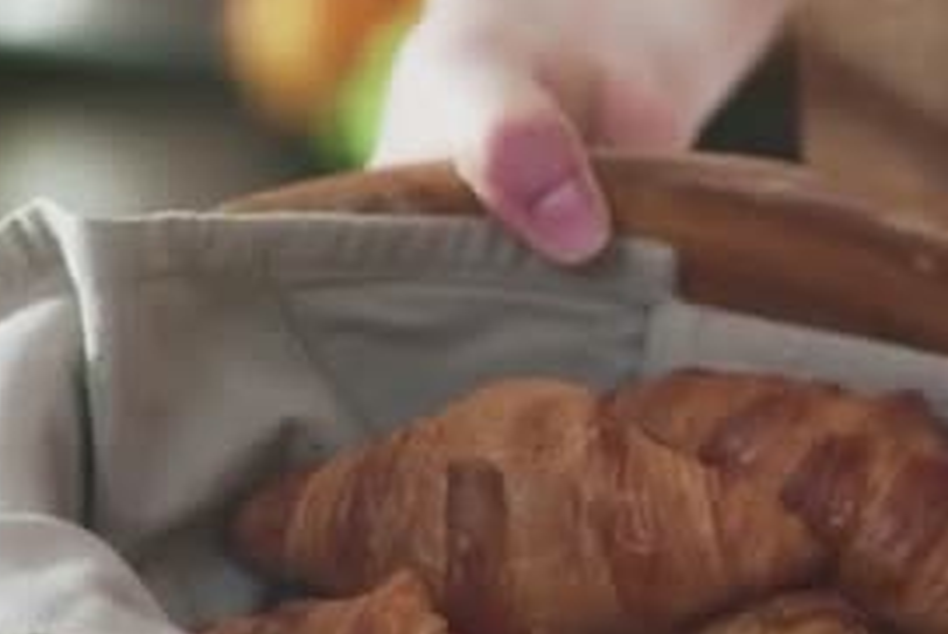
In camera coordinates, the croissant at (529,527) has a depth of 40.5 inches.
Measured from the camera, the closer of the spot at pixel (348,229) and the spot at pixel (8,618) is the spot at pixel (8,618).
The direct distance between the croissant at (529,527) and the spot at pixel (8,618) works out to 5.3 inches.
In camera coordinates, the spot at pixel (78,383) has a depth of 41.2 inches.
Seen from the camera, the spot at pixel (935,509) lies at a depth of 41.0 inches.
